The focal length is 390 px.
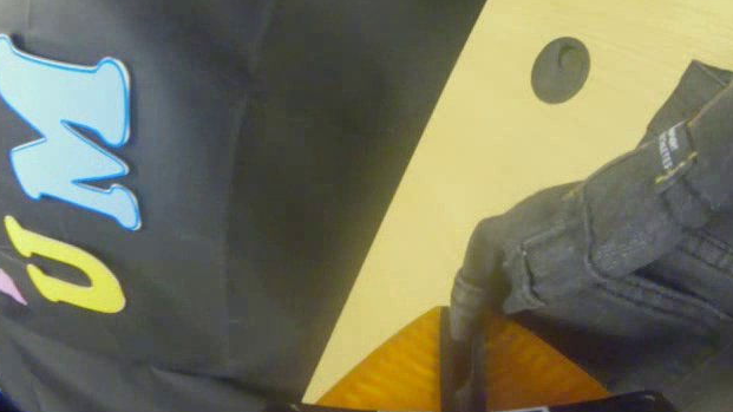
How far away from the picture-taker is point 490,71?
31.5 centimetres

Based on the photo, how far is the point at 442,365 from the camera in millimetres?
101

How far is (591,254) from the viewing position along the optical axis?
0.106 metres

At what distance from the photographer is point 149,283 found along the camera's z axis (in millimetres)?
679

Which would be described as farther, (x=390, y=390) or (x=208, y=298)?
(x=208, y=298)

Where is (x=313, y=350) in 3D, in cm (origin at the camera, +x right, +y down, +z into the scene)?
(-14.6, 39.9, 86.7)

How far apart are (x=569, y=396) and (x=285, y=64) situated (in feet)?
1.522

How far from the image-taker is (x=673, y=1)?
13.7 centimetres

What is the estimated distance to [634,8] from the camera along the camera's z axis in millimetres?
165

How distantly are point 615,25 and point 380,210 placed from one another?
1.557 feet

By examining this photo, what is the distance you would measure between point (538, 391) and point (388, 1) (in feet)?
1.532

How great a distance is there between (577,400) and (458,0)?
495mm

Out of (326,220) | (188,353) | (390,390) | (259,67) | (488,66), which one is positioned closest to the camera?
(390,390)

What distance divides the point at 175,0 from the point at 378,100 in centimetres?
31.5

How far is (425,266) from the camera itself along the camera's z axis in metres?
0.375

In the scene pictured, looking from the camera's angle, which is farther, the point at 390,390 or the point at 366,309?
the point at 366,309

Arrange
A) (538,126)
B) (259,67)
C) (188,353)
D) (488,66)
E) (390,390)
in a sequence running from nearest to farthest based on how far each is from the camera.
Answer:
(390,390) → (538,126) → (488,66) → (259,67) → (188,353)

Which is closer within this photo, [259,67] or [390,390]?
[390,390]

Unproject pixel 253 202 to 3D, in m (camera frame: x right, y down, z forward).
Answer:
(-0.174, -0.001, 0.562)

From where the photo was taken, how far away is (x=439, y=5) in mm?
412

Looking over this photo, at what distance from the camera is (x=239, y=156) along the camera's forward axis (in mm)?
505

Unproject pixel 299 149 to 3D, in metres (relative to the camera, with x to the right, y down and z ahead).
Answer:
(-0.095, -0.085, 0.516)

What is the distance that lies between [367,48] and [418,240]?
27.3 centimetres
